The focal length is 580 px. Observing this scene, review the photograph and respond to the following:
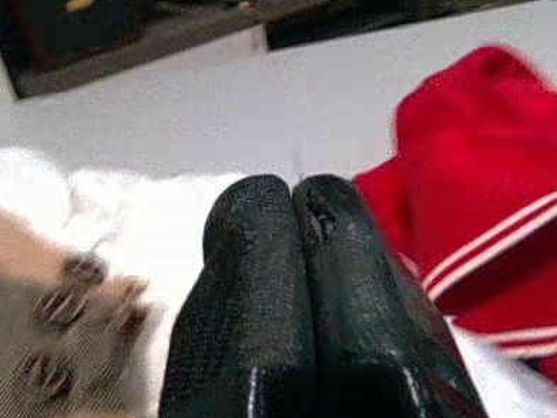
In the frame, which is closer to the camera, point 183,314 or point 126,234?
point 183,314

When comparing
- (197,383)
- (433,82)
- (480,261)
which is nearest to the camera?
(197,383)

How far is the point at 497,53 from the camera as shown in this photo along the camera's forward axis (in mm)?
279

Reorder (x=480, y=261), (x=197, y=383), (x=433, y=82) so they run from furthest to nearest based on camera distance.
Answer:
(x=433, y=82), (x=480, y=261), (x=197, y=383)

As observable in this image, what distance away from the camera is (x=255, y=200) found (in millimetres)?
81

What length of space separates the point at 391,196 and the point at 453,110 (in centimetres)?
4.9

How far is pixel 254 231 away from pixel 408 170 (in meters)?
0.208

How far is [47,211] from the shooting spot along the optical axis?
0.366 m

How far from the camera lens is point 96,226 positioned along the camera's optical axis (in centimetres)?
34.7

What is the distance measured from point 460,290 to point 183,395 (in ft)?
0.583

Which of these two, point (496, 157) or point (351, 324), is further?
point (496, 157)

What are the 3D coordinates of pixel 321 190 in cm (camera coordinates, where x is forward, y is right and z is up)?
(9.0, 0.6, 0.3)

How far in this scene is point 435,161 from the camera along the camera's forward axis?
251mm

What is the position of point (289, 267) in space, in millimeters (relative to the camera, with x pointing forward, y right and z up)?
(71, 1, -7)

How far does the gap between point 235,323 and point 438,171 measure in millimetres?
199

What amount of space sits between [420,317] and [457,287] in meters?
0.163

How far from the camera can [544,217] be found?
0.654 ft

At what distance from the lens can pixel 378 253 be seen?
7.5 cm

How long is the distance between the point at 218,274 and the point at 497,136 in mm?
201

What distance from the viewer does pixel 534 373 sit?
201mm

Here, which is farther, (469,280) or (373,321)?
(469,280)

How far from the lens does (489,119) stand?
0.840 ft

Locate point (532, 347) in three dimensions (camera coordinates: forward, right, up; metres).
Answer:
(0.206, 0.085, -0.046)
